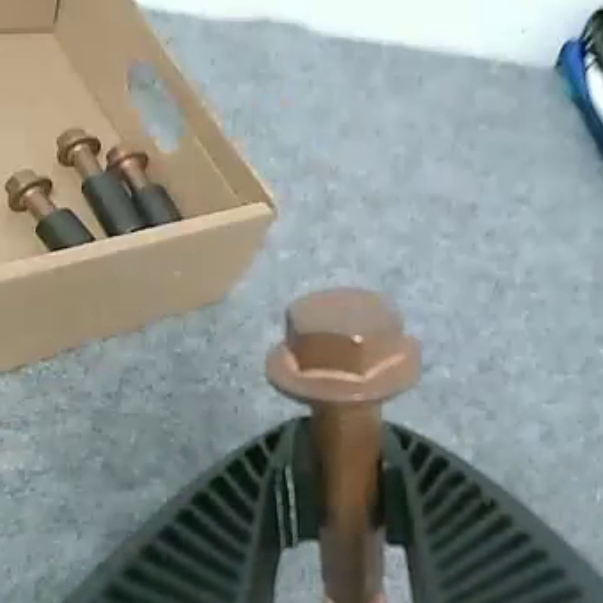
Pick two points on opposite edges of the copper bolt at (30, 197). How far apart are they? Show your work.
True span ≈ 2.0 cm
Opposite edges: (26, 169), (33, 214)
Apparent span = √((33 - 26)² + (214 - 169)²) = 46 px
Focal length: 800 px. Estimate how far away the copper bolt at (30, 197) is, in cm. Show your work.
Distance = focal length × true span / apparent span = 800 × 2.0 / 46 = 34.8 cm
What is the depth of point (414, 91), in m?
0.567
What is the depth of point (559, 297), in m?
0.509
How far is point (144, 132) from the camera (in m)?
0.398
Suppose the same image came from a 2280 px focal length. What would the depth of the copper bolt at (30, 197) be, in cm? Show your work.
Distance = focal length × true span / apparent span = 2280 × 2.0 / 46 = 99.1 cm
